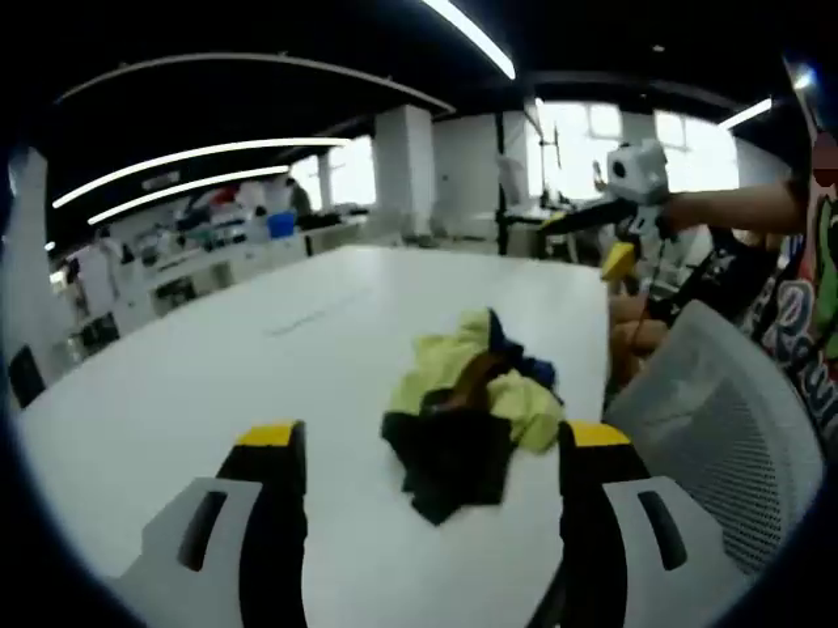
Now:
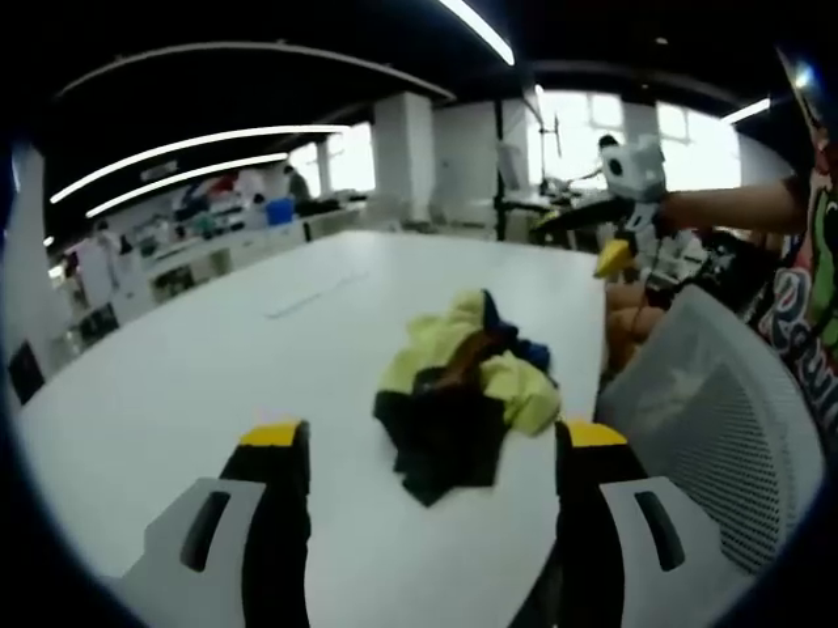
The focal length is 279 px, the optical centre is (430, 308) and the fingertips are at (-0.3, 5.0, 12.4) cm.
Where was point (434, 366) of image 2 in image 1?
[441, 388]
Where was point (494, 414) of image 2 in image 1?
[501, 433]
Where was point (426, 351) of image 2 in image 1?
[433, 372]
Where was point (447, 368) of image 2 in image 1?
[454, 389]
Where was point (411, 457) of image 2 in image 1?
[420, 478]
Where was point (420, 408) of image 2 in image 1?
[428, 429]
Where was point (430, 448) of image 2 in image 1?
[438, 469]
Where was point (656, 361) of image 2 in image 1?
[661, 376]
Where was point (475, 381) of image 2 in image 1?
[482, 401]
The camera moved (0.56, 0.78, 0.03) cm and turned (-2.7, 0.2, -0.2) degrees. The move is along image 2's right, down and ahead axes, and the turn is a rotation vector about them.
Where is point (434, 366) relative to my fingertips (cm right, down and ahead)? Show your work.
Same point in image 1: (441, 388)
Lens distortion: small
Corrected for the turn = (441, 388) rotated by (2.7, -0.2, 0.2) degrees = (440, 374)
Disparity in y = 374 - 366 = 8 px, too small to triangulate
Depth by eye ~ 25.1 cm
Right of the camera ~ 0.4 cm
Down from the camera ~ 5.4 cm
Offset = (right, down, depth) - fingertips = (0.4, 5.4, 25.1) - (-0.3, 5.0, 12.4) = (0.7, 0.4, 12.7) cm
If I closed now, would that point be between the fingertips? no
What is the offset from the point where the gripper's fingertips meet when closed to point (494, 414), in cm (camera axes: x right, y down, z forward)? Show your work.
Same point in image 1: (501, 433)
Lens distortion: small
Corrected for the turn = (501, 433) rotated by (2.7, -0.2, 0.2) degrees = (498, 418)
Disparity in x = 498 - 494 = 4 px, too small to triangulate
Depth by eye ~ 25.1 cm
Right of the camera ~ 6.2 cm
Down from the camera ~ 10.3 cm
Offset = (right, down, depth) - fingertips = (6.2, 10.3, 25.1) - (-0.3, 5.0, 12.4) = (6.5, 5.3, 12.7) cm
If I closed now, would that point be between the fingertips? no
